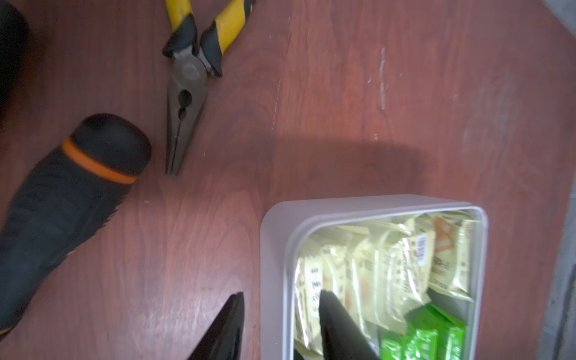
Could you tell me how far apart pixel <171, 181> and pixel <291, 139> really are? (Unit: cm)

around 9.1 centimeters

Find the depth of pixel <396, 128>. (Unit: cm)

around 20.2 centimeters

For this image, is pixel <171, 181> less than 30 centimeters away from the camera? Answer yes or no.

yes

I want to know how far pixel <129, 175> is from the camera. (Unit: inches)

around 4.2 inches

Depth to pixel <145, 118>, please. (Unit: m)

around 0.125 meters

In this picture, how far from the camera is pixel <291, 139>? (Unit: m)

around 0.163 meters

